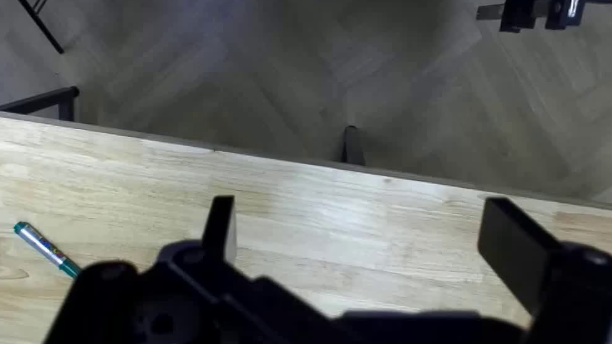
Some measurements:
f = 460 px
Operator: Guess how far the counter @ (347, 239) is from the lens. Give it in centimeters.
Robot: 63.9 cm, roughly.
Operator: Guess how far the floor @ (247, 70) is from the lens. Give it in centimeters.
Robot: 125.7 cm, roughly.
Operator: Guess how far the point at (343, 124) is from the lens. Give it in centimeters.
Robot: 129.5 cm, roughly.
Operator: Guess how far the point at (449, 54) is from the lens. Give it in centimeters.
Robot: 121.9 cm, roughly.
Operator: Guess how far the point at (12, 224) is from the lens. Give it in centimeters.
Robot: 65.8 cm, roughly.
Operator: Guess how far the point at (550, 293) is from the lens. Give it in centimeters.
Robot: 9.8 cm, roughly.
